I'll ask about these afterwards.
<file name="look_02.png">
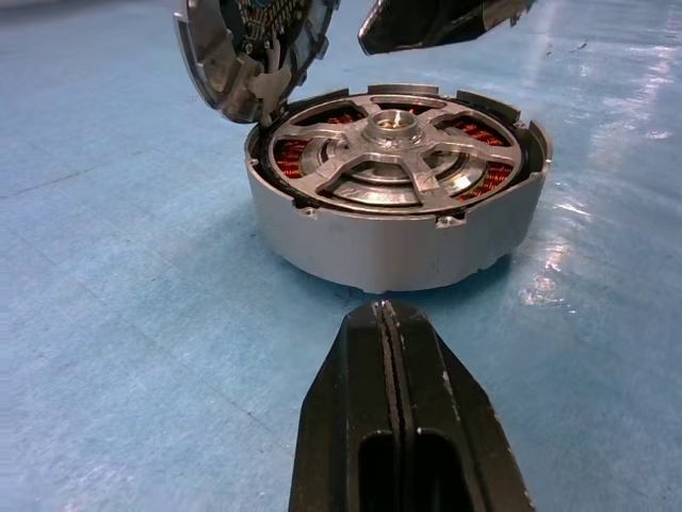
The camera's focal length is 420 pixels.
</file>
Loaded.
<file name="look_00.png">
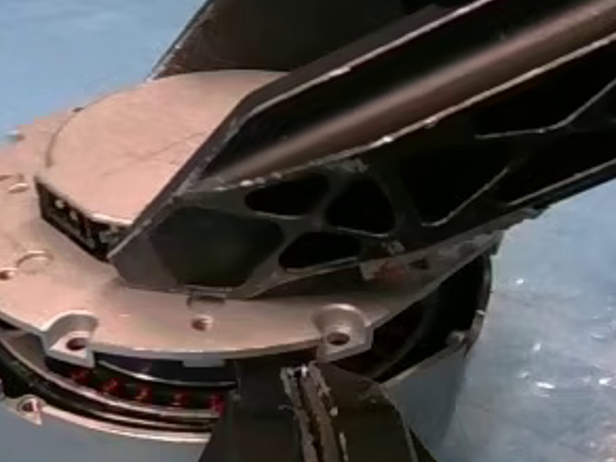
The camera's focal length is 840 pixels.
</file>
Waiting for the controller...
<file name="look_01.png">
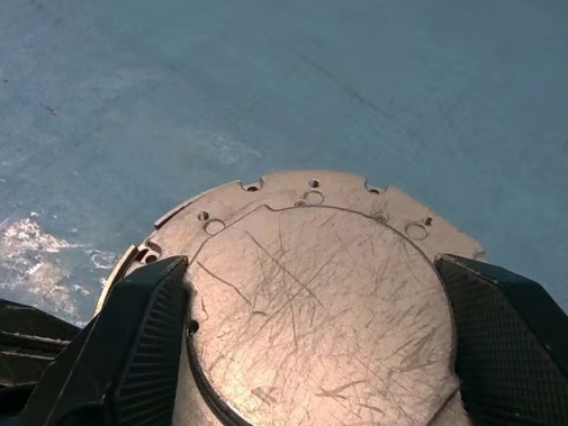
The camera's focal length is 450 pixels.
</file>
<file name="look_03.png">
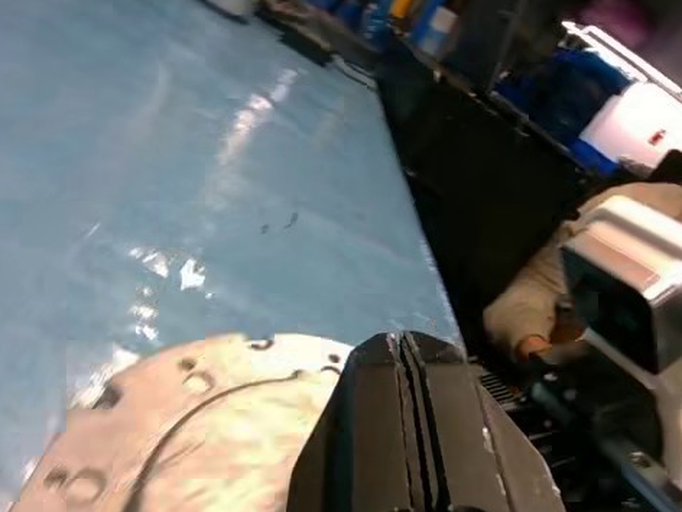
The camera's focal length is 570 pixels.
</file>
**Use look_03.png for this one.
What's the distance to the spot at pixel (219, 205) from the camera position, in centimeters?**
Its depth is about 31.6cm.

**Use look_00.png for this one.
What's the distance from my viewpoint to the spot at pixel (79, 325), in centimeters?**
11.2cm from the camera.

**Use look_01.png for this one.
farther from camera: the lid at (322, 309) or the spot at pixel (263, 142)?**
The spot at pixel (263, 142) sits farther back.

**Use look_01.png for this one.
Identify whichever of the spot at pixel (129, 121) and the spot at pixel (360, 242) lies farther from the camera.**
It's the spot at pixel (129, 121).

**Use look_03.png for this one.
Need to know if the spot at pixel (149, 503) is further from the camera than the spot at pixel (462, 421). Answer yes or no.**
Yes.

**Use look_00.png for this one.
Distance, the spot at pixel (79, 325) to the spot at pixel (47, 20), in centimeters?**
It's about 27.7cm.

